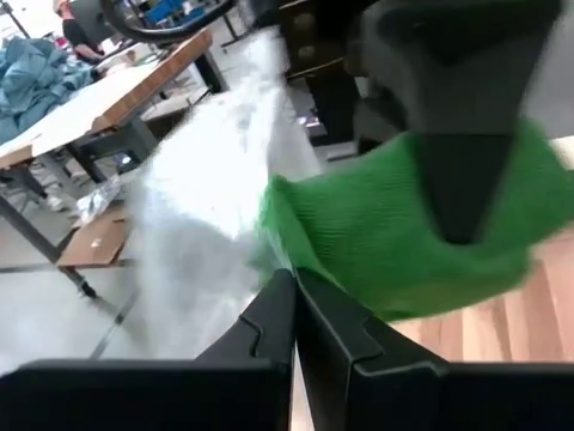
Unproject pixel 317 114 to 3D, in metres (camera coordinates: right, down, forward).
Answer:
(0.191, -0.653, 2.531)

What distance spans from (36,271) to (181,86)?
7.521 ft

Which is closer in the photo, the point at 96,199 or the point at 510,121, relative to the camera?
the point at 510,121

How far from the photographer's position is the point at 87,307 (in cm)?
237.7

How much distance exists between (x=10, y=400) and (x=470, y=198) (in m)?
0.12

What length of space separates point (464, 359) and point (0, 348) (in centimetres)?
297.1

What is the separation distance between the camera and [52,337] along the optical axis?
228.6cm

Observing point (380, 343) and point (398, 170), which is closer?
point (380, 343)

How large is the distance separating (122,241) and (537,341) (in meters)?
1.85

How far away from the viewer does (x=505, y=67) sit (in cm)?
12.8

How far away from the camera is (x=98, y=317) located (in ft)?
7.36

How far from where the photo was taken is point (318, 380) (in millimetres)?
79

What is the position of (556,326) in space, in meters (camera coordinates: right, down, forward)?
(0.276, 0.114, 0.412)

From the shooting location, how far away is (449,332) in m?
0.45

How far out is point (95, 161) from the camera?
2325 mm

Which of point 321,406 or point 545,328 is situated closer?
point 321,406

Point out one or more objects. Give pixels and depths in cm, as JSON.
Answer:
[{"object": "bandage", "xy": [402, 241], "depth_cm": 12.4}]

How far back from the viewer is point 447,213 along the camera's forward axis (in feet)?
0.40
